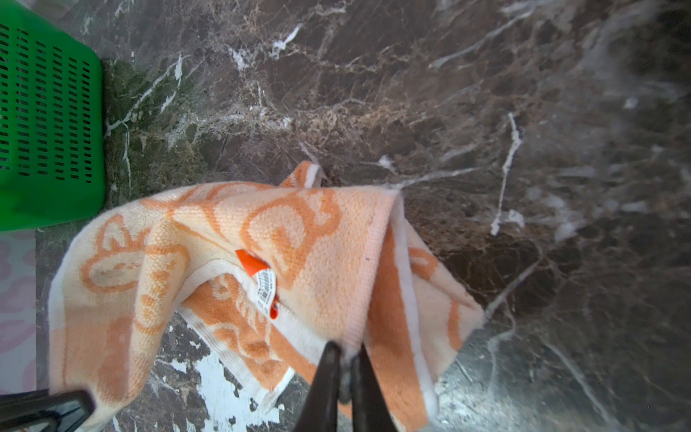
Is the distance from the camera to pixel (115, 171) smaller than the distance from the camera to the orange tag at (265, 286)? nope
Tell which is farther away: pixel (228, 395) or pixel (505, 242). pixel (228, 395)
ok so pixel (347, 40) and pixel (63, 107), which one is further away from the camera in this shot pixel (63, 107)
